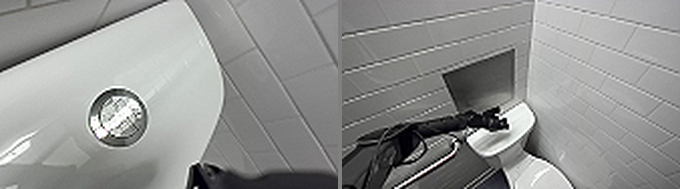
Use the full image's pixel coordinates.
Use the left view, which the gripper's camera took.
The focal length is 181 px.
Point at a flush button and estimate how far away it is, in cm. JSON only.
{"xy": [117, 117], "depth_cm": 17.6}
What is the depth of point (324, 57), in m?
0.266
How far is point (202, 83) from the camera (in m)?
0.269
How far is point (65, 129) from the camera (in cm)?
14.8
